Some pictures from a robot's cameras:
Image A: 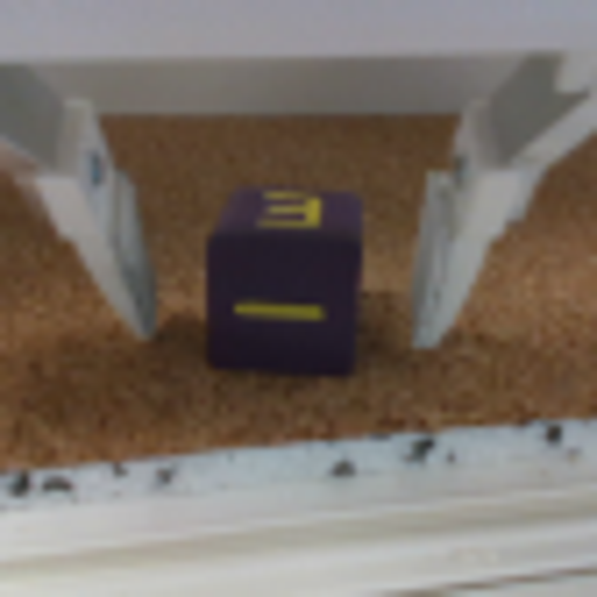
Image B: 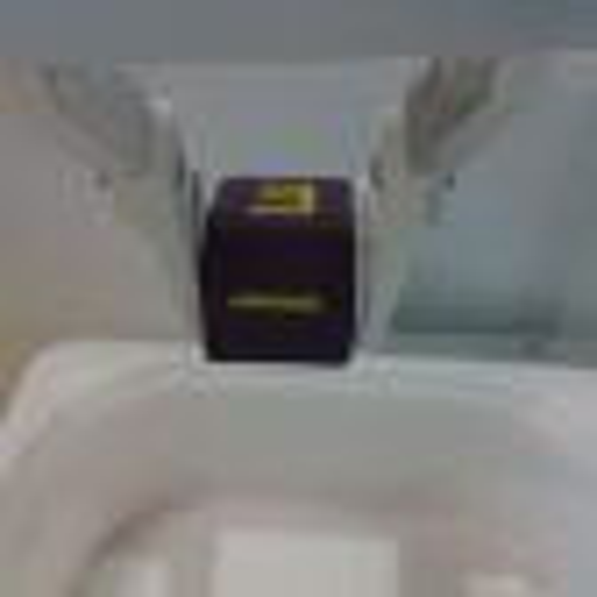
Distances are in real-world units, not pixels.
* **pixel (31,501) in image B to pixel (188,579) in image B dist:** 93 millimeters
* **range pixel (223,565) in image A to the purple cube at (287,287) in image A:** 62 millimeters
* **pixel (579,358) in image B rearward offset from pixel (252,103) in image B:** 591 millimeters
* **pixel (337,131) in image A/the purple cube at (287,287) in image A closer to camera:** the purple cube at (287,287) in image A
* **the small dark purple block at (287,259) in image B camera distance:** 170 millimeters
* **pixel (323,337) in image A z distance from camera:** 178 millimeters
